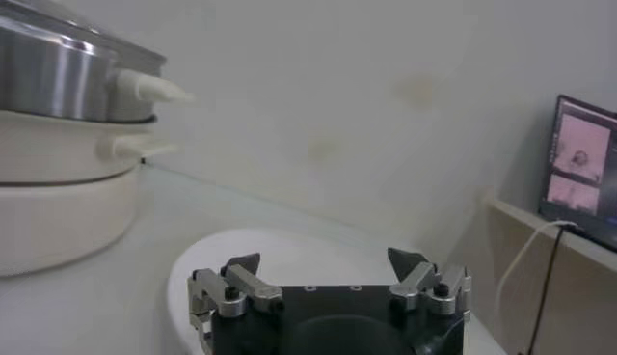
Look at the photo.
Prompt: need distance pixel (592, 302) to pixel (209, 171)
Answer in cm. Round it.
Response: 69

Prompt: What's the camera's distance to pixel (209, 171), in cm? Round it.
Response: 69

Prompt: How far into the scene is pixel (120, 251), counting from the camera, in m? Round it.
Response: 0.37

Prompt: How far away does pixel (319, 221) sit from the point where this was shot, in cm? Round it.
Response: 69

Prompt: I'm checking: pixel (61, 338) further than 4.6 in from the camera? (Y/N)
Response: Y

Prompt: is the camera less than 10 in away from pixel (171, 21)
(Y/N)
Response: N

